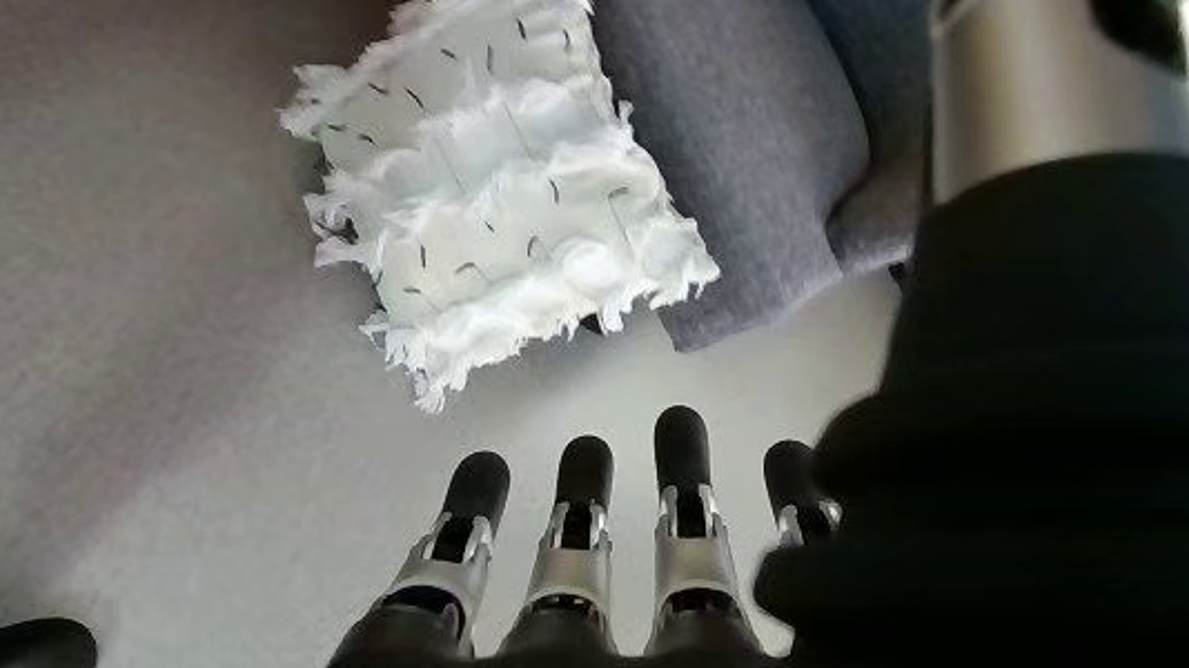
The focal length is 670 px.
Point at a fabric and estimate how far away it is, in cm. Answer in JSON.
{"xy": [497, 201], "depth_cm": 63.5}
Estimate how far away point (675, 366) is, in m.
1.122
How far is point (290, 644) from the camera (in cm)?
62.0
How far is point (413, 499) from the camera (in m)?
0.745
